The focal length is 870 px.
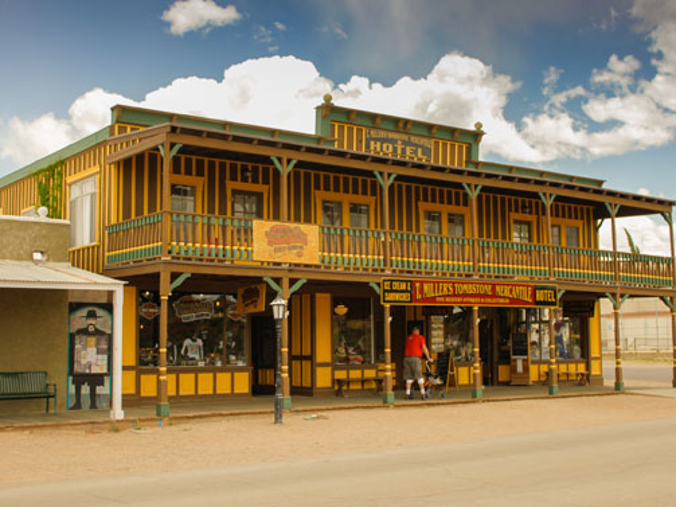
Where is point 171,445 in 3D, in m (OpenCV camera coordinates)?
(-2.55, 2.95, 13.40)

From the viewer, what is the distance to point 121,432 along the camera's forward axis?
49.2 feet

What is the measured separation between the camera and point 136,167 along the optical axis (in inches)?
761

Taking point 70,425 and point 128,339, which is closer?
point 70,425

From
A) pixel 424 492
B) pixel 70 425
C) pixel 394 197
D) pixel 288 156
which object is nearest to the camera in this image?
pixel 424 492

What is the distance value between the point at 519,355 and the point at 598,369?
3.33 m

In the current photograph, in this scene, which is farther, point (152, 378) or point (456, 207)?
point (456, 207)

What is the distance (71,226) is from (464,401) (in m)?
10.2

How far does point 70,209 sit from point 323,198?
6.13 m

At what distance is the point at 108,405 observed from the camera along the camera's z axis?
18550 millimetres

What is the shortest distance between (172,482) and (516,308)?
17399 millimetres

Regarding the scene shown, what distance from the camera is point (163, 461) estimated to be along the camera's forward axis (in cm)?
1195

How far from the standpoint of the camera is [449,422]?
55.4ft

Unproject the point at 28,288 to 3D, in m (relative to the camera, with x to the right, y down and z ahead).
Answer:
(-6.04, 0.68, 17.10)

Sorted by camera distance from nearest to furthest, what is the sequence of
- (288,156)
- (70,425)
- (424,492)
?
1. (424,492)
2. (70,425)
3. (288,156)

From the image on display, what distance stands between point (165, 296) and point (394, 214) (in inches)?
324

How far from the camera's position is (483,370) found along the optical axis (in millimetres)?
26343

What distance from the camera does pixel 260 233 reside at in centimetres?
1819

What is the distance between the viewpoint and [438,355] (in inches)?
949

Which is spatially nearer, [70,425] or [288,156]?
[70,425]

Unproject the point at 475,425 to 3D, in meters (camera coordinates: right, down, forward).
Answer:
(2.59, 3.25, 16.49)

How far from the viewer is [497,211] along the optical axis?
83.9ft

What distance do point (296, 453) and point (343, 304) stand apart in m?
9.78
